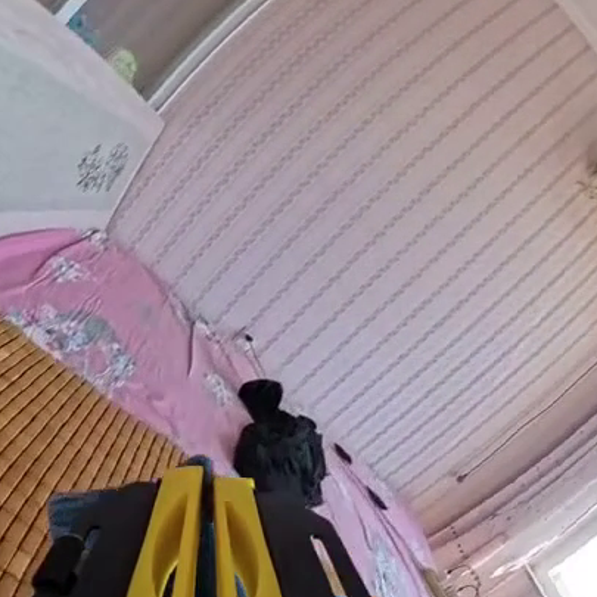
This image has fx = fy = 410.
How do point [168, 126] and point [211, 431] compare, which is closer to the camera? Point [211, 431]
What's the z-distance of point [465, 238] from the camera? 2.06 meters
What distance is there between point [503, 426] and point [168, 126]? 2.39 meters
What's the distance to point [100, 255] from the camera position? 1.54 meters
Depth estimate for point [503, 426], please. 2.34 meters
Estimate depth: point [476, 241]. 2.07 meters
